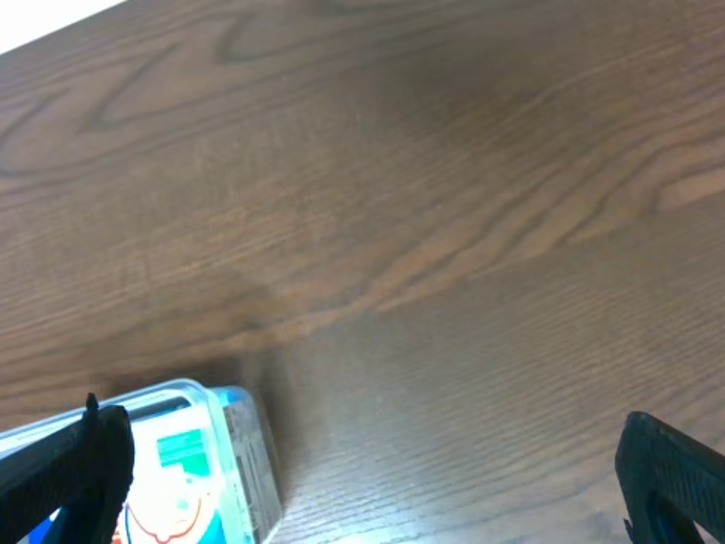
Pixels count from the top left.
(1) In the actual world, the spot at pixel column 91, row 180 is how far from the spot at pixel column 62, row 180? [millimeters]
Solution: About 28 millimeters
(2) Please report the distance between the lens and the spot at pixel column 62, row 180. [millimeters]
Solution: About 433 millimeters
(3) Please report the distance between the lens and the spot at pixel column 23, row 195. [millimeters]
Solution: About 437 millimeters
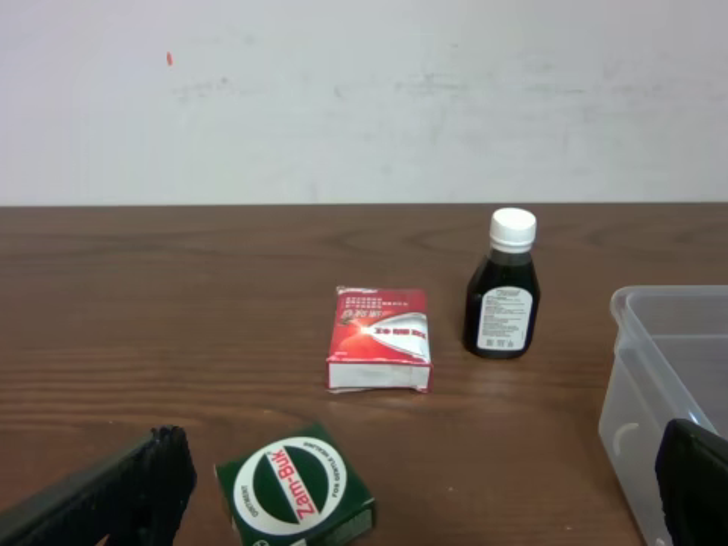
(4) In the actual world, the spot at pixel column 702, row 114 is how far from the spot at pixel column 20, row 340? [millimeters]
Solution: About 725 millimeters
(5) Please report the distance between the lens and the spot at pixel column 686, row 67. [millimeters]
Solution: About 524 millimeters
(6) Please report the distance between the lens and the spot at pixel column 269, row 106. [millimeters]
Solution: About 554 millimeters
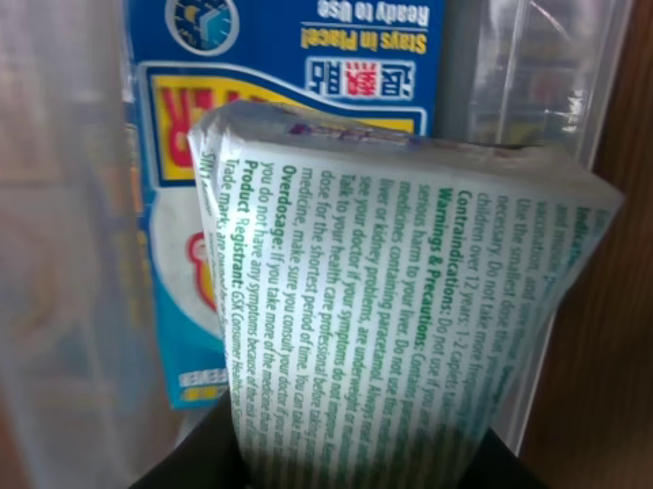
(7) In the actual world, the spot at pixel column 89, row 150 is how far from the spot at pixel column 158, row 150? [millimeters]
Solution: About 46 millimeters
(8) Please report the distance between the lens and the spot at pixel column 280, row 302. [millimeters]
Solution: About 57 millimeters
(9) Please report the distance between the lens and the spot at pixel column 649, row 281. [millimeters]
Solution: About 229 millimeters
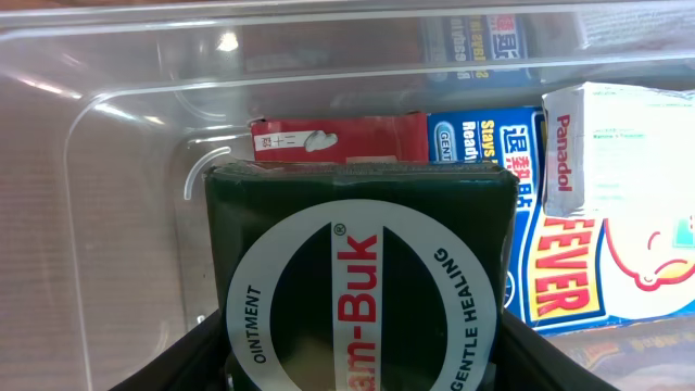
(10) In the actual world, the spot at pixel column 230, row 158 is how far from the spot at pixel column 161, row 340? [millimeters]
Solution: About 91 millimeters
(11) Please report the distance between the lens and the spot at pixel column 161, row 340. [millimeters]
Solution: About 162 millimeters
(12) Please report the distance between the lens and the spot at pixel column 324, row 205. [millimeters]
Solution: About 67 millimeters
